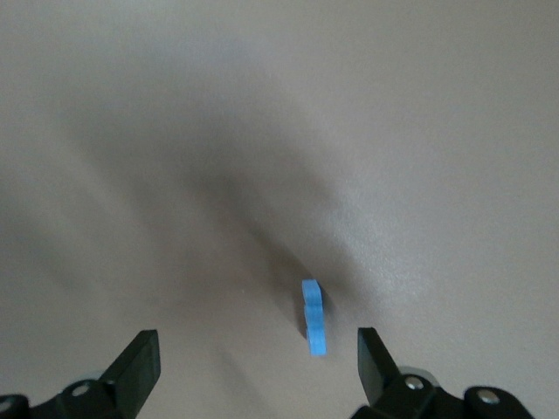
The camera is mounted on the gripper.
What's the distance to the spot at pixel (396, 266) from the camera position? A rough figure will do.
The camera is 7 in from the spot at pixel (396, 266).
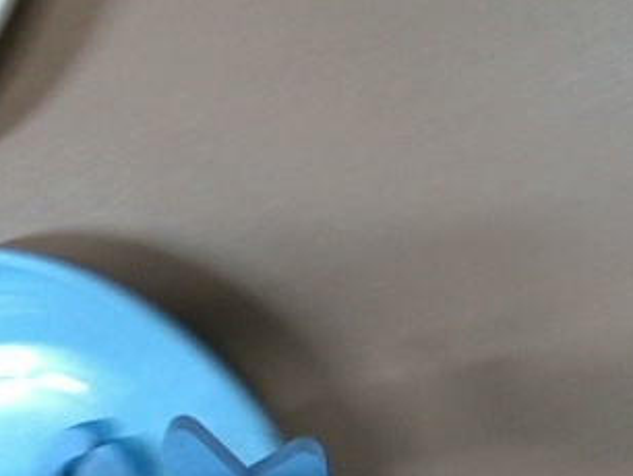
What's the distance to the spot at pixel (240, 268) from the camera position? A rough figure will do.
The camera is 9 in from the spot at pixel (240, 268).
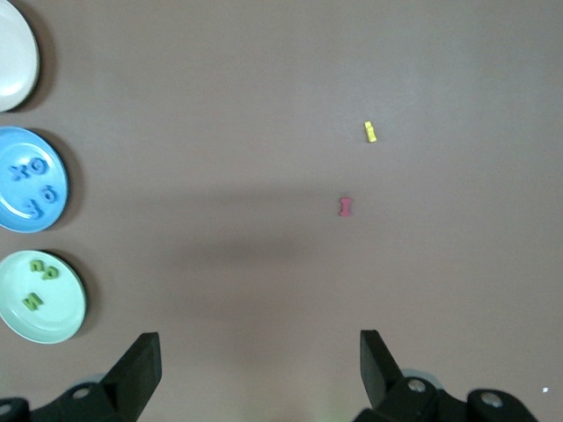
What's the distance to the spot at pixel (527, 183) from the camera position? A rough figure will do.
The camera is 21 in from the spot at pixel (527, 183).
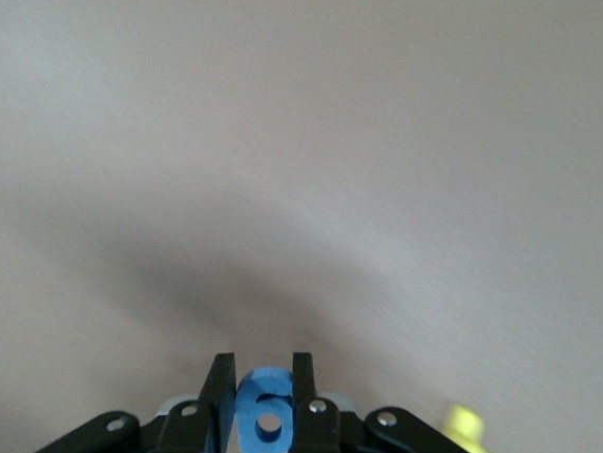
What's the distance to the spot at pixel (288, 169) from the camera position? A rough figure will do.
The camera is 8 in from the spot at pixel (288, 169).
